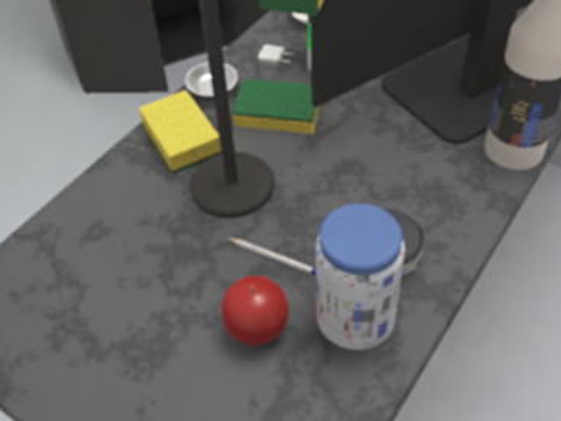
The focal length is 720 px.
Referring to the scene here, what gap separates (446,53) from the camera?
1.08m

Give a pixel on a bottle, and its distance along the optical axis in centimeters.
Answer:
(536, 66), 81.1 centimeters

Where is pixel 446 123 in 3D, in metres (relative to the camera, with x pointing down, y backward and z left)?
(-0.120, -0.984, -0.228)

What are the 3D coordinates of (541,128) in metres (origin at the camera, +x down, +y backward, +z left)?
(-0.101, -0.883, -0.320)

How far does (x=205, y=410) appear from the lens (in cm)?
74.2

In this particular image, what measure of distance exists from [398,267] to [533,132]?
0.32 m

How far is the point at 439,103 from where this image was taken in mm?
1012

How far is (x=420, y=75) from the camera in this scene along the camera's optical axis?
3.454 ft

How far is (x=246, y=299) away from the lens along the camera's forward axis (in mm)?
748

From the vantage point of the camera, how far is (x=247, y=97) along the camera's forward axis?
101.0 cm

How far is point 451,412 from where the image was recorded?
5.139 feet

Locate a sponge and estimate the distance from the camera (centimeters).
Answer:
(275,106), 99.5 centimeters

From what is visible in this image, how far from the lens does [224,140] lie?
86.0cm

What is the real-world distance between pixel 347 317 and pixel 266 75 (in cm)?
48.0
